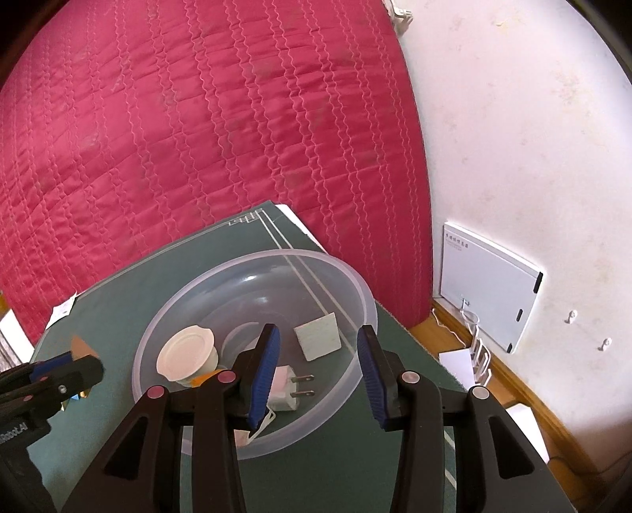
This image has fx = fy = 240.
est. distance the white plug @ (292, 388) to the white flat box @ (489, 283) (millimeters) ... 732
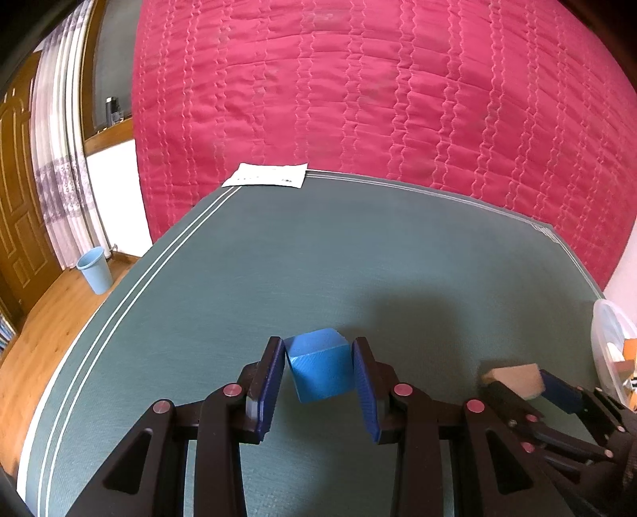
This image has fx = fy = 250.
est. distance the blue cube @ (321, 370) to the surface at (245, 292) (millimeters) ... 130
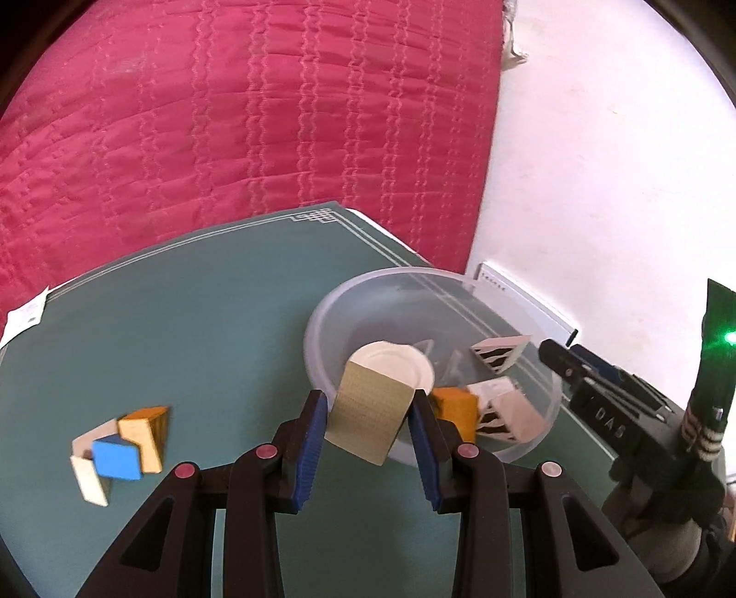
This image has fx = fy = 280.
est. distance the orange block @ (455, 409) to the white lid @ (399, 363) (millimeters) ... 57
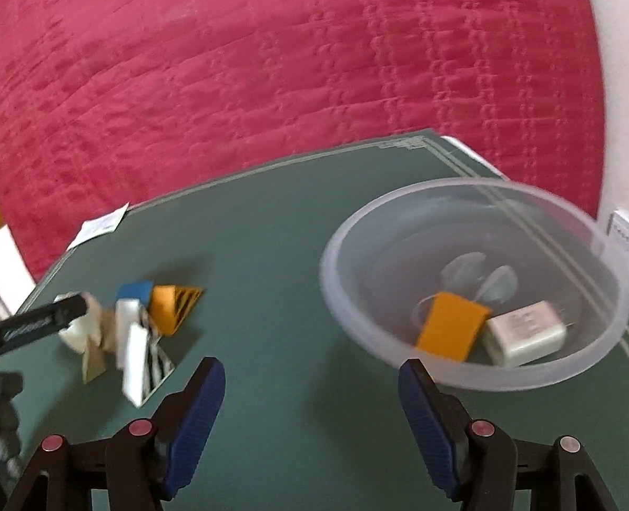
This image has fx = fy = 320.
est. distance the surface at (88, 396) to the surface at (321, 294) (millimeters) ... 219
